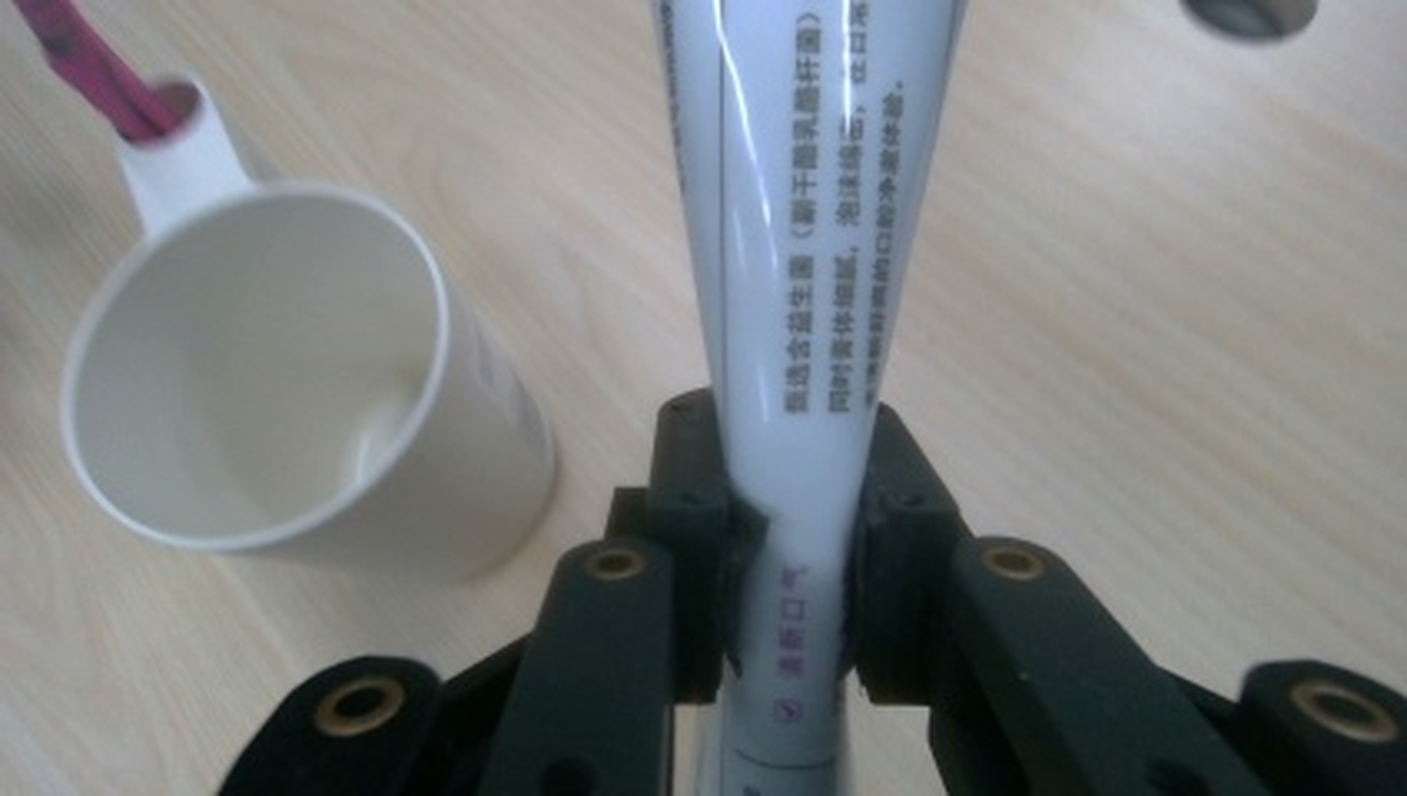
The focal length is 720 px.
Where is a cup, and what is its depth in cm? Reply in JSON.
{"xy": [306, 422], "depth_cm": 20.1}
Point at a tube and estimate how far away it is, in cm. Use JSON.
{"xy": [808, 77], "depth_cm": 5.8}
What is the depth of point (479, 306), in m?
0.25
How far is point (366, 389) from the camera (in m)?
0.22
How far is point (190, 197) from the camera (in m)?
0.15
